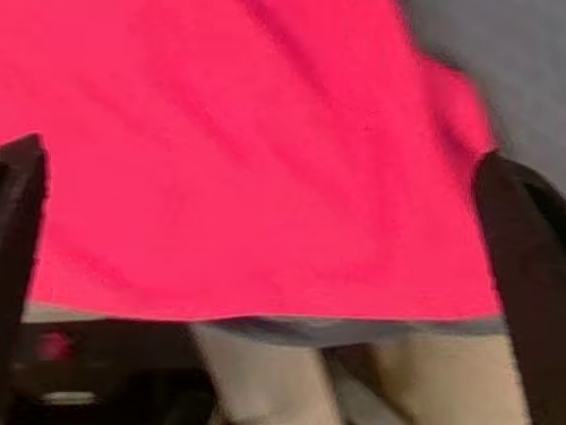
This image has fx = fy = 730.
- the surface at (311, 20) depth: 8.1 inches.
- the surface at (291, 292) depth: 10.0 inches.
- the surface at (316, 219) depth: 9.1 inches.
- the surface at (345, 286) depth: 9.6 inches.
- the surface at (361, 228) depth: 9.0 inches.
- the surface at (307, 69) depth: 8.3 inches.
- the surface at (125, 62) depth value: 8.8 inches.
